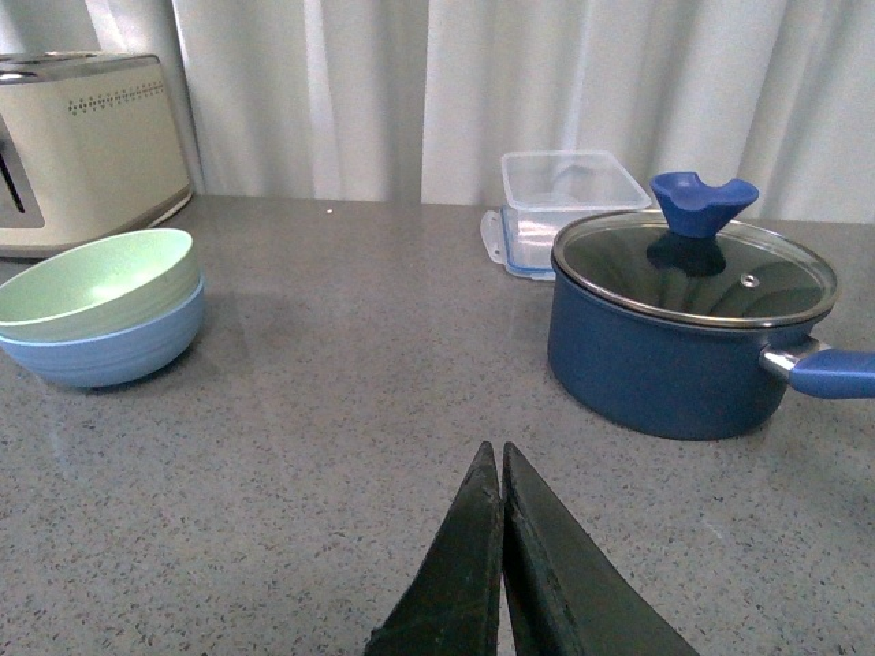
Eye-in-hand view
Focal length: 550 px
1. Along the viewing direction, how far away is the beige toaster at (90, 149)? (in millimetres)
It's 524 mm away.
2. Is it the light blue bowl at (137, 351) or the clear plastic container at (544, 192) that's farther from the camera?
Looks like the clear plastic container.
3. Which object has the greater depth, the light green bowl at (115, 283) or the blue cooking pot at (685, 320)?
The light green bowl is farther.
